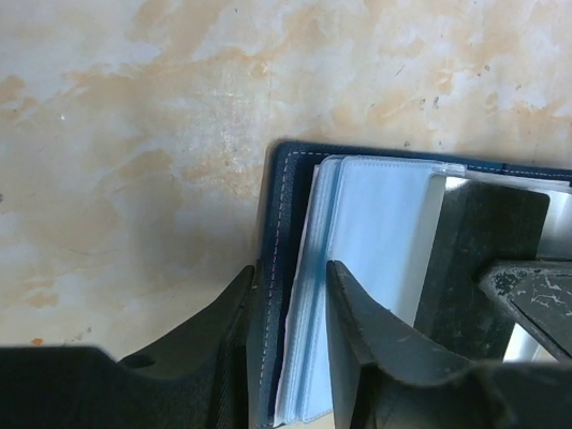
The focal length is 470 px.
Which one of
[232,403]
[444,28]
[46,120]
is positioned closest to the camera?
[232,403]

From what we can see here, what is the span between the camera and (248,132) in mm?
138

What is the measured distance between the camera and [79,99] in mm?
114

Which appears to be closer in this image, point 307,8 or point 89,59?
point 89,59

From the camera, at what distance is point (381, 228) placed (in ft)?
0.546

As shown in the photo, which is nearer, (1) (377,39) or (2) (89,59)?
(2) (89,59)

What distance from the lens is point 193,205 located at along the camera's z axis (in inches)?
5.38

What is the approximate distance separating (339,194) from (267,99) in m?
0.039

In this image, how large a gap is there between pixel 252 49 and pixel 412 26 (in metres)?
0.060

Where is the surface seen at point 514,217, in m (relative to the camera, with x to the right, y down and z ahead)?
(0.095, 0.001, 0.190)

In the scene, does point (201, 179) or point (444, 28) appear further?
point (444, 28)

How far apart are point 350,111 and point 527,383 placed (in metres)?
0.130

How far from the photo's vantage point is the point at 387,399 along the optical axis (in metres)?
0.053

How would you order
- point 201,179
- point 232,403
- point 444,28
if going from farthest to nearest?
1. point 444,28
2. point 201,179
3. point 232,403

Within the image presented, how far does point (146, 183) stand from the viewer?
5.05 inches

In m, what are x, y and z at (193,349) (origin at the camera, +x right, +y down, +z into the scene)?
(-0.016, 0.023, 0.079)

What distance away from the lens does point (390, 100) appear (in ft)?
0.524

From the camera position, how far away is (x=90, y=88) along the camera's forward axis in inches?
4.52

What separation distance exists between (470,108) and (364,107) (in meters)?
0.052

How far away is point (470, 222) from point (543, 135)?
6.4 cm

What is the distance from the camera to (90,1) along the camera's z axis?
10.9 cm

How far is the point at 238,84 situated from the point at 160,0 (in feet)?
0.097

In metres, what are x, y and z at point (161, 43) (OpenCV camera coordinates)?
(-0.032, -0.044, 0.120)
